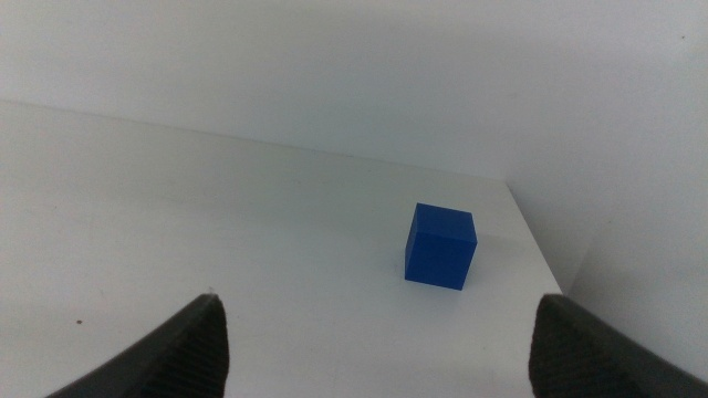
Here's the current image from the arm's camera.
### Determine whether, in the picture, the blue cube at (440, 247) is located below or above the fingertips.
Above.

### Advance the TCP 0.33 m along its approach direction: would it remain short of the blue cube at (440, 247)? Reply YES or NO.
NO.

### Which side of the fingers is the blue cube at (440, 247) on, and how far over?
0.061 m to the right.

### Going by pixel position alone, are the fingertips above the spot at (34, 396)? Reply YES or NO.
YES.

